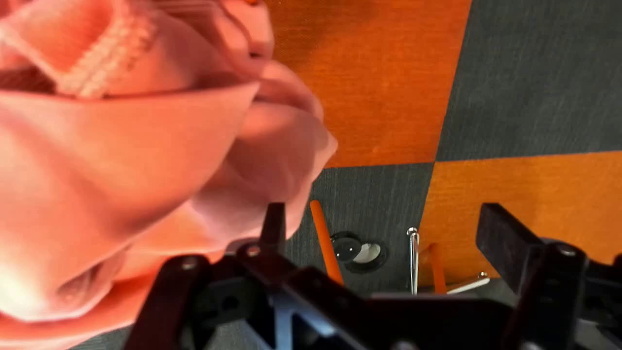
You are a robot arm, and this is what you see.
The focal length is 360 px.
<question>Figure out whether pixel (349, 20) or pixel (518, 251) is nearer the camera.</question>
<answer>Pixel (518, 251) is closer.</answer>
<question>I'd like the distance from the camera to pixel (309, 56). [inches] Round it.</question>
<answer>I'd say 37 inches.</answer>
<question>Camera-to-pixel (362, 96) range (inches)? Round it.</question>
<answer>Its depth is about 41 inches.</answer>
